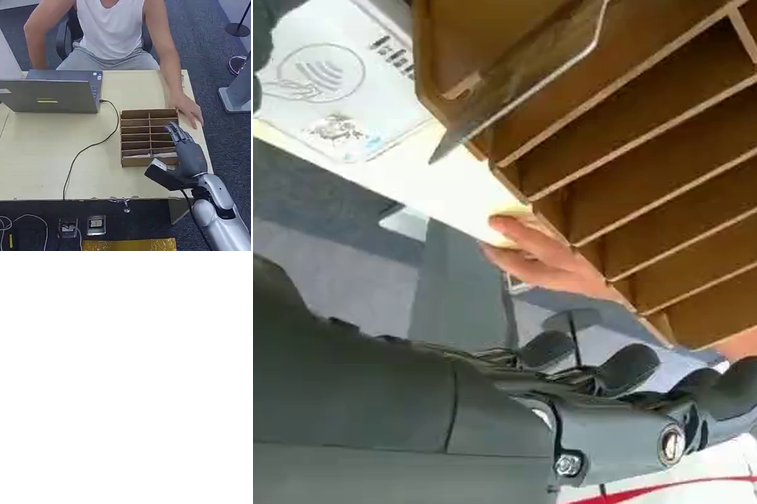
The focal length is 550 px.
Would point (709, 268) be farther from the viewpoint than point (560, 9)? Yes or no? yes
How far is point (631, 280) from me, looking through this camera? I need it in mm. 261
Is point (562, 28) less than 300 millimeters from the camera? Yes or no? yes
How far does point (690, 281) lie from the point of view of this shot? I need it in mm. 241
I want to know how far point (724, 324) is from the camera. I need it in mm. 253
